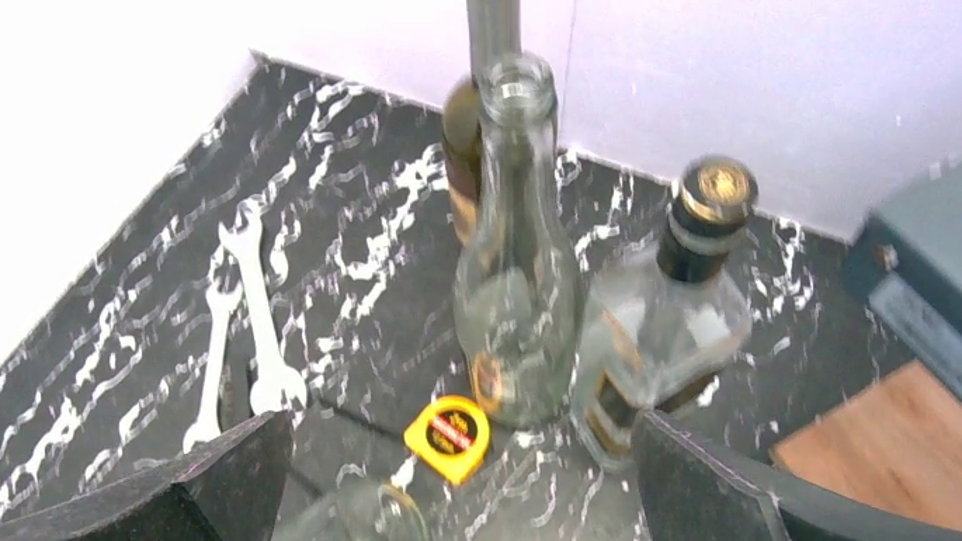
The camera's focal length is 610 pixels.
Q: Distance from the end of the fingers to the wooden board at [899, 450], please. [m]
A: about 0.432 meters
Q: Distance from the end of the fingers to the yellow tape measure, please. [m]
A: about 0.318 meters
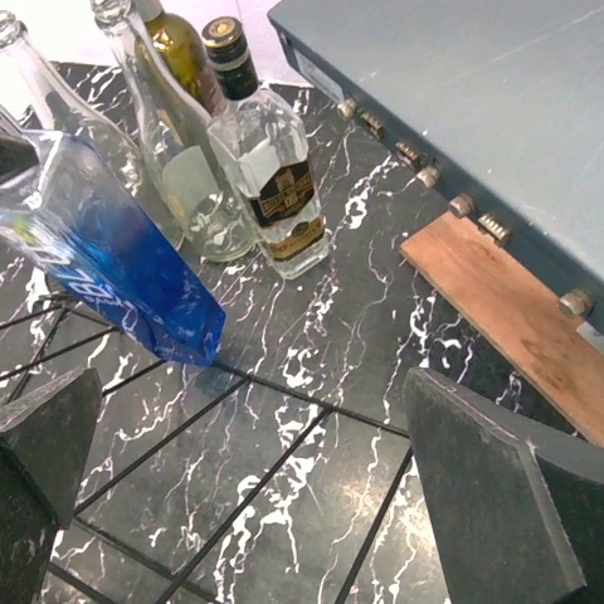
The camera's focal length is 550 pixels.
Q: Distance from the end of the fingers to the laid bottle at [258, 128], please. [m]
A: about 0.316 meters
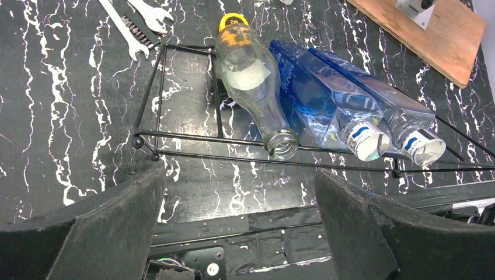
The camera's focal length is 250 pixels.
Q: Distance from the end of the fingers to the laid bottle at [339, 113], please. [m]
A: about 0.155 meters
